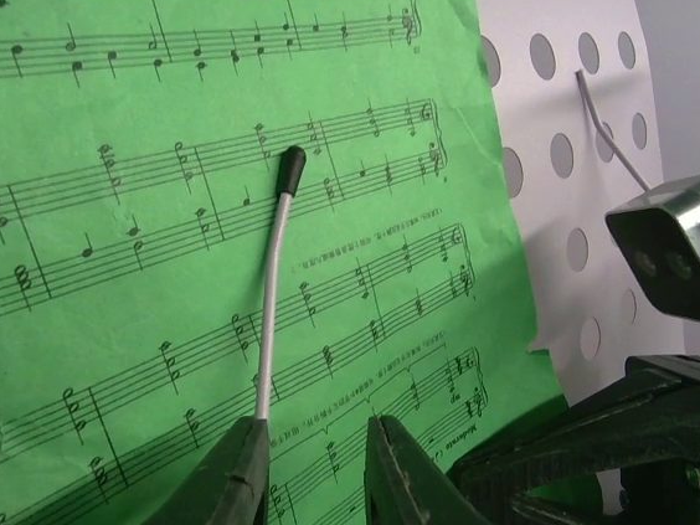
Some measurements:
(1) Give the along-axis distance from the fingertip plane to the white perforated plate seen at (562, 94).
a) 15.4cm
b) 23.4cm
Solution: a
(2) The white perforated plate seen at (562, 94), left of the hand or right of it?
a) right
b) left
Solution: a
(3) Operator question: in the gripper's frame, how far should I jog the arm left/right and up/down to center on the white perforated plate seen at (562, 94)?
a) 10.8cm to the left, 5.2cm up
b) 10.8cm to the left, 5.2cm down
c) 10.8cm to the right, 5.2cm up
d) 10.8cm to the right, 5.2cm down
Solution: c
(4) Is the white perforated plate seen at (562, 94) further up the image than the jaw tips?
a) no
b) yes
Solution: b
